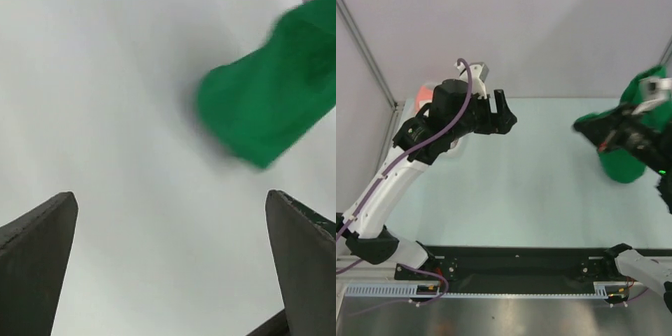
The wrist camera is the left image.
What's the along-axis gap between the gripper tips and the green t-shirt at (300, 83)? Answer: The gripper's remaining advance to be level with the green t-shirt at (300, 83) is 273 mm.
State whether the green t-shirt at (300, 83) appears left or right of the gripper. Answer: Relative to my fingers, the green t-shirt at (300, 83) is on my right.
